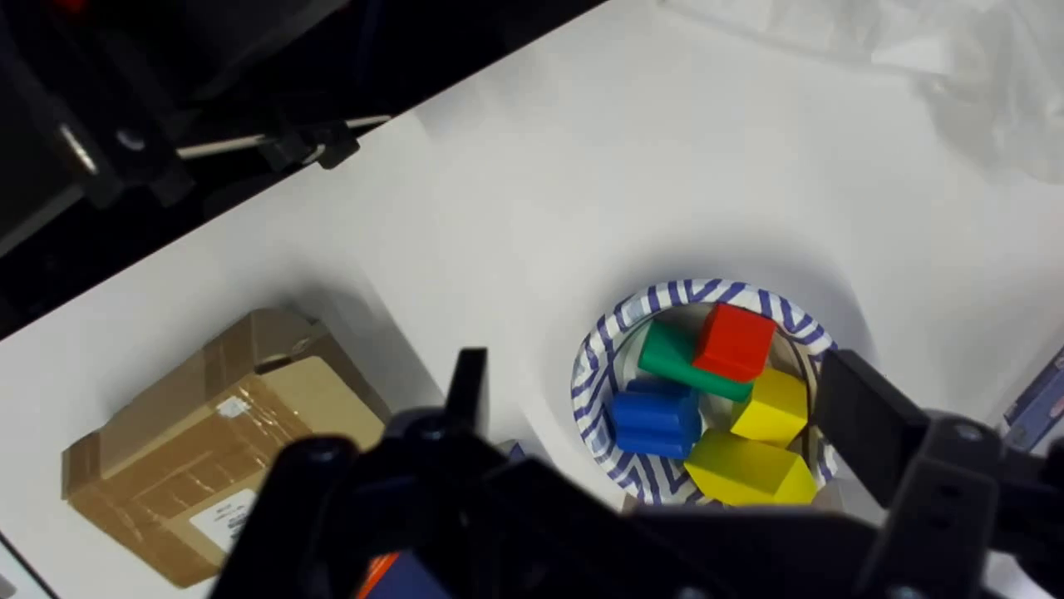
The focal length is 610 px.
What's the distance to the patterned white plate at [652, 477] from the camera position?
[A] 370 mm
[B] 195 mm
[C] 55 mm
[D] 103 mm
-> A
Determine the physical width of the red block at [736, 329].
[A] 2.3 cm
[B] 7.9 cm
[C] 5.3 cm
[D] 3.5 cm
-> D
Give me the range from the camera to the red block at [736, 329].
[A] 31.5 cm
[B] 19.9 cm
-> A
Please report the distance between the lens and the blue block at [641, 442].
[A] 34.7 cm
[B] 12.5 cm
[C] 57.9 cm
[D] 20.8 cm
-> A
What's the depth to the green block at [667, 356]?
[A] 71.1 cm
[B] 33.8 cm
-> B
